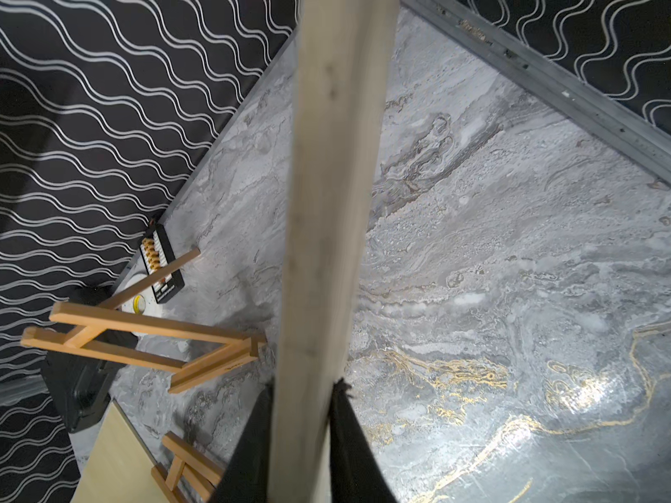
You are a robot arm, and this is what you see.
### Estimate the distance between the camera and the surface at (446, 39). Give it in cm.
Somewhere near 39.0 centimetres.

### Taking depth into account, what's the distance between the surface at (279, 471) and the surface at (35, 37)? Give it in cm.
About 50.0 centimetres, straight-line.

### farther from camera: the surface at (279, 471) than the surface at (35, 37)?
No

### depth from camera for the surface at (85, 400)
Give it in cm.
Depth: 54.3 centimetres.

